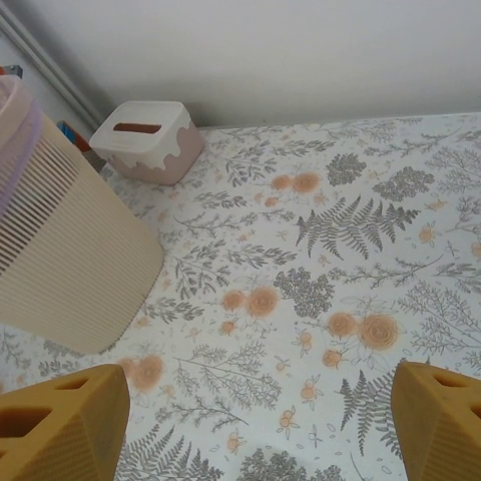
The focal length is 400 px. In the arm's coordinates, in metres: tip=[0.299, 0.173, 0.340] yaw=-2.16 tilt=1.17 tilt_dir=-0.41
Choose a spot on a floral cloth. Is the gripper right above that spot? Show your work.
Floral cloth: pixel (340, 251)
Where the gripper would land: below the picture
Error right in the picture ≈ -0.022 m
Error up in the picture ≈ 0.265 m
Picture right, in the arm's axes = (cos(yaw), sin(yaw)) = (cos(-2.16), sin(-2.16)) = (-0.556, -0.831)
Picture up, in the arm's axes = (-sin(yaw), cos(yaw)) = (0.831, -0.556)
Move = error right × picture right + error up × picture up = -0.022 × (-0.556, -0.831) + 0.265 × (0.831, -0.556) = (0.232, -0.129) m
Goal = tip + move = (0.299, 0.173) + (0.232, -0.129) = (0.531, 0.044) m
Length of the move = √(0.232² + (-0.129)²) = 0.265 m
Lined up (within 0.02 m)? 0.265 ≥ 0.02, so no
